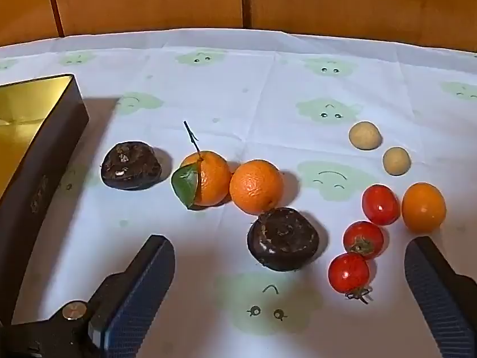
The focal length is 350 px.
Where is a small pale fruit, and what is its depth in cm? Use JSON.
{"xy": [363, 133], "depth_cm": 30.9}
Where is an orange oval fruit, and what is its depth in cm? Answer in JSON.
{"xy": [423, 208], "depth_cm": 23.3}
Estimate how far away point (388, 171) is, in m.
0.292
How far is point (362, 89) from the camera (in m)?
0.396
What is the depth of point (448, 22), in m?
0.481
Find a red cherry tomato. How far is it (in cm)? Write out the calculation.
Position in the image: (379, 203)
Opposite edges: (368, 187), (391, 223)
Size in the image = sqrt((391 - 368)^2 + (223 - 187)^2) = 43 px
Actual size ≈ 3.1 cm
Depth = focal length * actual size / size in the image = 350 * 3.1 / 43 = 25.2 cm
